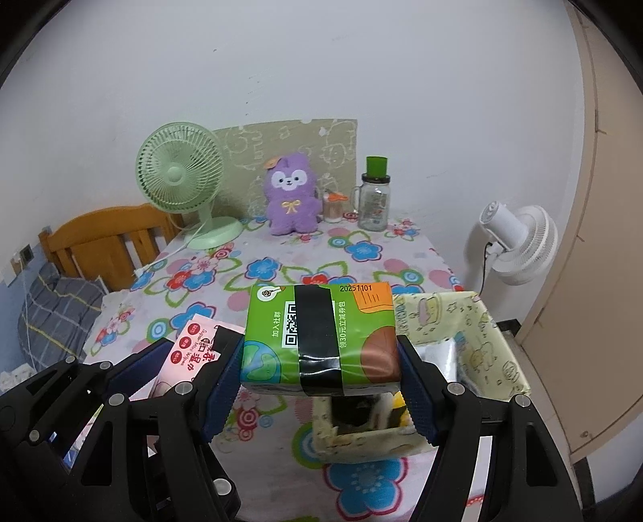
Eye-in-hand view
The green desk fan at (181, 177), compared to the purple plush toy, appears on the left side in the image.
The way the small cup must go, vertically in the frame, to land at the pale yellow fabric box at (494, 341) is down.
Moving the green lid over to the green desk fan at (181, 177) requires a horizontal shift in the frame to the left.
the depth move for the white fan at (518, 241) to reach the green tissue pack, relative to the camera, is closer
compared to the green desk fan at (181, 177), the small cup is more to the right in this shot.
